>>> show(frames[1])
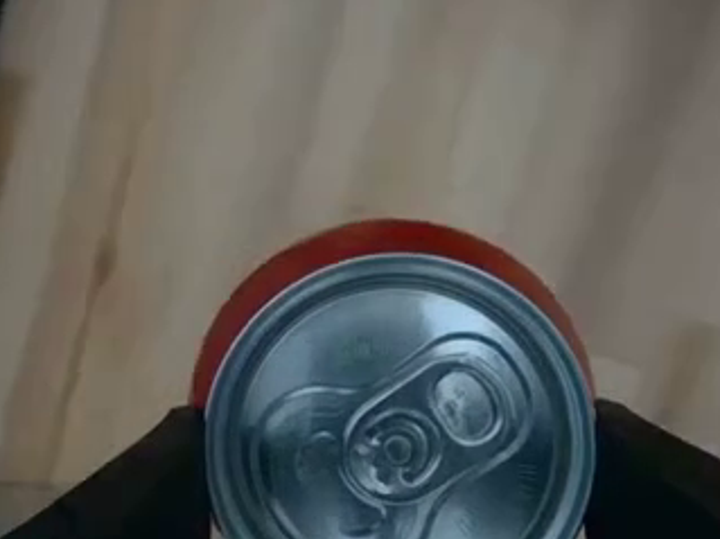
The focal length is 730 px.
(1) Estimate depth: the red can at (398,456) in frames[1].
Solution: Seen from the camera, the red can at (398,456) in frames[1] lies at a depth of 96 millimeters.
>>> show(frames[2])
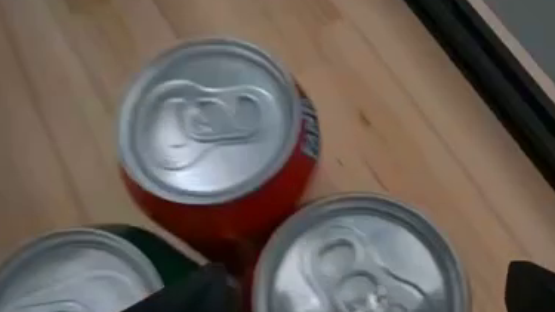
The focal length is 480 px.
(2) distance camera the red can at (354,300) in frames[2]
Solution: Measured from the camera, the red can at (354,300) in frames[2] is 121 millimeters away.
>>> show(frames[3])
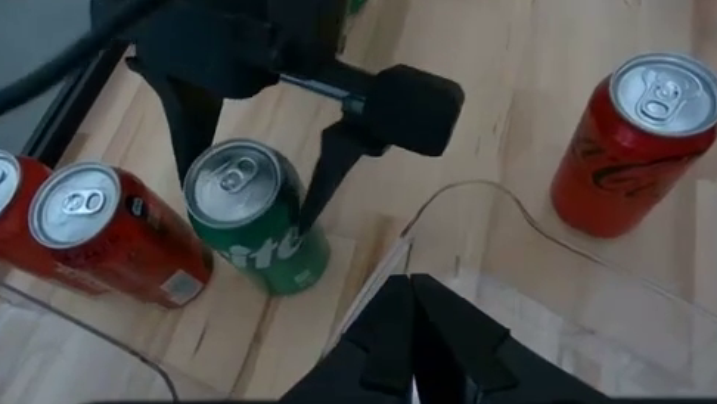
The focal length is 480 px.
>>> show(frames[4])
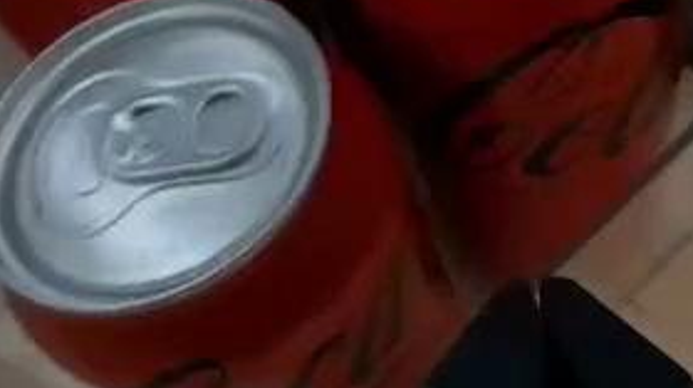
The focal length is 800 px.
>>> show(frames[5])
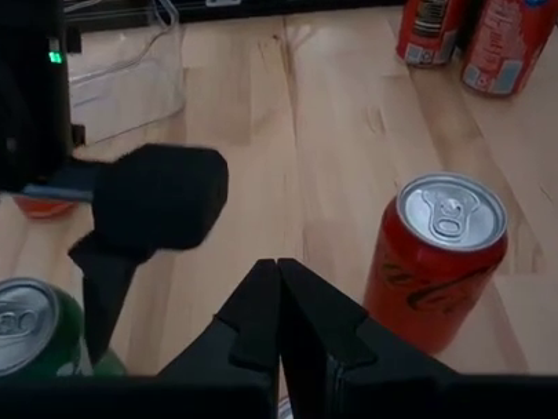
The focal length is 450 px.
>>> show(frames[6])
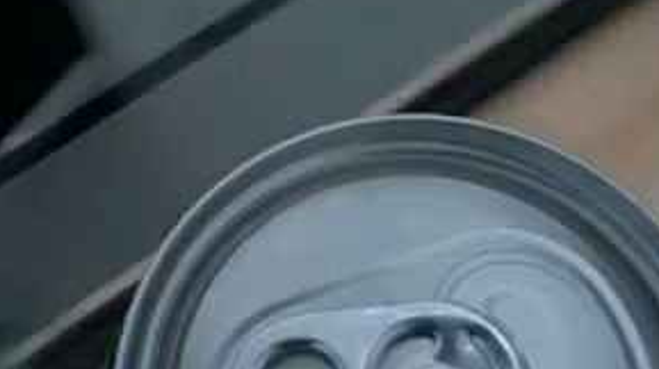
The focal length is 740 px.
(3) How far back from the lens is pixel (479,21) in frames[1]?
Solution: From the lens, pixel (479,21) in frames[1] is about 299 millimeters away.
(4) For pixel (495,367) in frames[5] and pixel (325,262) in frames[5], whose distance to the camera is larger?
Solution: Comparing pixel (495,367) in frames[5] with pixel (325,262) in frames[5], the object at greater depth is pixel (325,262) in frames[5].
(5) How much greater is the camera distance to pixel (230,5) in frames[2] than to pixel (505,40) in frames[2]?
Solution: With pixel (505,40) in frames[2] set to zero depth, pixel (230,5) in frames[2] sits at 46 millimeters.
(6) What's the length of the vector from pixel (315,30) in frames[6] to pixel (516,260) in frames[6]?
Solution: Pixel (315,30) in frames[6] and pixel (516,260) in frames[6] sit about 1687 millimeters from each other.
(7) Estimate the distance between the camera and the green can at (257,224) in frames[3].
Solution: The camera's distance to the green can at (257,224) in frames[3] comes out to 253 millimeters.
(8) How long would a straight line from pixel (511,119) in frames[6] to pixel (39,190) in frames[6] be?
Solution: In the real scene, pixel (511,119) in frames[6] and pixel (39,190) in frames[6] are separated by 1348 millimeters, point to point.
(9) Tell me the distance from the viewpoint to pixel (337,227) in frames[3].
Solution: Seen from the camera, pixel (337,227) in frames[3] lies at a depth of 373 millimeters.
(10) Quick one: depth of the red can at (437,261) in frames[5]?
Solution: From where the picture was taken, the red can at (437,261) in frames[5] is about 239 millimeters away.
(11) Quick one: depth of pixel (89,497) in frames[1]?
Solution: From the look of it, pixel (89,497) in frames[1] is 73 millimeters from the camera.
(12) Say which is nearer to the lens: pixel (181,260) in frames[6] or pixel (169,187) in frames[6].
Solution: Between pixel (181,260) in frames[6] and pixel (169,187) in frames[6], the one closer to the camera is pixel (181,260) in frames[6].
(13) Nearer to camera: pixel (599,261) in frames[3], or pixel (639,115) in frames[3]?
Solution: Between pixel (599,261) in frames[3] and pixel (639,115) in frames[3], the one more in the foreground is pixel (639,115) in frames[3].
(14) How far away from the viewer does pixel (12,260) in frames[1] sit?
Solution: From where the picture was taken, pixel (12,260) in frames[1] is about 296 millimeters away.
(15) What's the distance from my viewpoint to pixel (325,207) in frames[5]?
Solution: Measured from the camera, pixel (325,207) in frames[5] is 411 millimeters away.
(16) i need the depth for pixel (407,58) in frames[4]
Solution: Pixel (407,58) in frames[4] is at a depth of 141 millimeters.
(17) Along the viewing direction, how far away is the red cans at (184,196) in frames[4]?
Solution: The distance from the camera to the red cans at (184,196) in frames[4] is 117 millimeters.
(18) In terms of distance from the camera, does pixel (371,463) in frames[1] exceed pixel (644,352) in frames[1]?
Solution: nope
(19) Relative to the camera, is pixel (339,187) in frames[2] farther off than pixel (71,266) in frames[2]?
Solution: yep
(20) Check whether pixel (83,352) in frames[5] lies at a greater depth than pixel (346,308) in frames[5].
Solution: yep
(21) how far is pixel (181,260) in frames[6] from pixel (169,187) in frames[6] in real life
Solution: Pixel (169,187) in frames[6] and pixel (181,260) in frames[6] are 1469 millimeters apart.
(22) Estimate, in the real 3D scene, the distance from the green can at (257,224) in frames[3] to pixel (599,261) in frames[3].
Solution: The green can at (257,224) in frames[3] and pixel (599,261) in frames[3] are 239 millimeters apart.
